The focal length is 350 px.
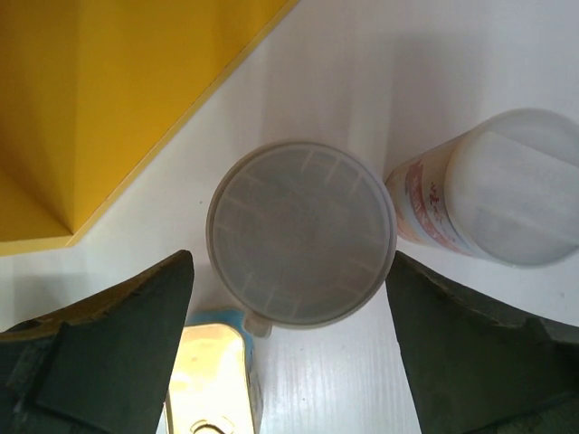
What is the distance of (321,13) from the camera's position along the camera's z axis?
263mm

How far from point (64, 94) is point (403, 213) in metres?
0.250

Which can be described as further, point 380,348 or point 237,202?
point 380,348

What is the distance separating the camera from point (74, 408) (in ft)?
0.231

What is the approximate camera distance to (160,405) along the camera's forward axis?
11.4 cm

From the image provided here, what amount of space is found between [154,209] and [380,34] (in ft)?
0.703

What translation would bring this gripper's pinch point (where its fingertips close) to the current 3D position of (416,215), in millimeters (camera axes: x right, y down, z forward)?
(69, -18, 41)

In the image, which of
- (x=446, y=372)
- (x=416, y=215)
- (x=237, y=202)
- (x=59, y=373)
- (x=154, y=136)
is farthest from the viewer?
(x=154, y=136)

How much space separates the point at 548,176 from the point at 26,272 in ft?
1.092

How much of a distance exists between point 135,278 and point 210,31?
209mm

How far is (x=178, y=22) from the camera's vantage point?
25.2 cm

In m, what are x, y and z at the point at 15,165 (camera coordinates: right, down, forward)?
(-0.199, -0.037, 0.251)

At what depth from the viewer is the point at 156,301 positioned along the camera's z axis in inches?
4.32

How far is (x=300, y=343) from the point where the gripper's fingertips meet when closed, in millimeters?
139

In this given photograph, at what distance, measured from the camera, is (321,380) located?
265 mm

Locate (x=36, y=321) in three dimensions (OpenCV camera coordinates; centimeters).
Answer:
(-5.8, 2.4, 7.9)

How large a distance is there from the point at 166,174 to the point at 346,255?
0.616ft

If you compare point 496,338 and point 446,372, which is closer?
point 496,338

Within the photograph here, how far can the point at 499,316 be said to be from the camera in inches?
3.14

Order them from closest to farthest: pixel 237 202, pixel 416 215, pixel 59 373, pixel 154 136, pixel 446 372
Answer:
pixel 59 373
pixel 446 372
pixel 237 202
pixel 416 215
pixel 154 136

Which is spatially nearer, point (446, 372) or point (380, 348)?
point (446, 372)

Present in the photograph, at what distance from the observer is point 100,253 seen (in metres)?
0.264

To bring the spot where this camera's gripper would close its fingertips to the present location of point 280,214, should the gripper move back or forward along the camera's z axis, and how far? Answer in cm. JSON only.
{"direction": "back", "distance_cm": 2.9}

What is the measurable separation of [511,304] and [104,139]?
0.324 meters

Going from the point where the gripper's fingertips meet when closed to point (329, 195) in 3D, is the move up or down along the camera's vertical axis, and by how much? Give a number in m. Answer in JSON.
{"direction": "up", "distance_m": 0.024}

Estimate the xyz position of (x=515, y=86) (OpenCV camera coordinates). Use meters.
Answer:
(0.169, -0.099, 0.264)

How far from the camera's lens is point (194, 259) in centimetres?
26.4
